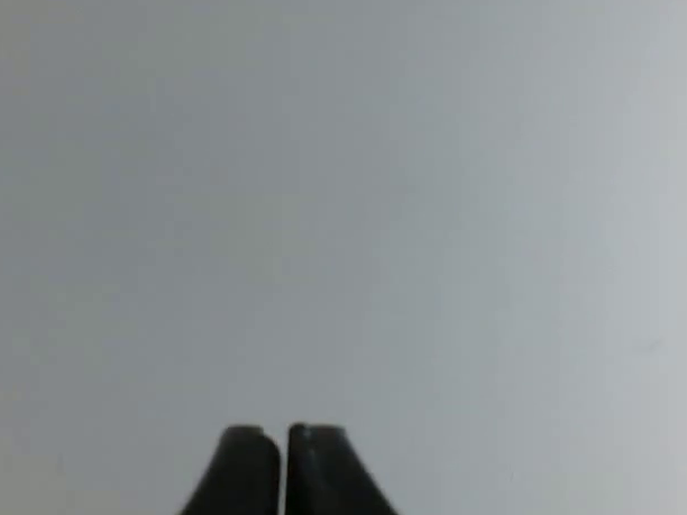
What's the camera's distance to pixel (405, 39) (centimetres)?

81.6 centimetres

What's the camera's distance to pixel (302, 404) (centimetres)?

78.7 centimetres

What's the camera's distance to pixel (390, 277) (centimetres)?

80.5 centimetres

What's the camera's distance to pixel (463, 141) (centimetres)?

82.4 centimetres

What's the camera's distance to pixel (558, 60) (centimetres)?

84.5 centimetres

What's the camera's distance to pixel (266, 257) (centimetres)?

78.1 centimetres

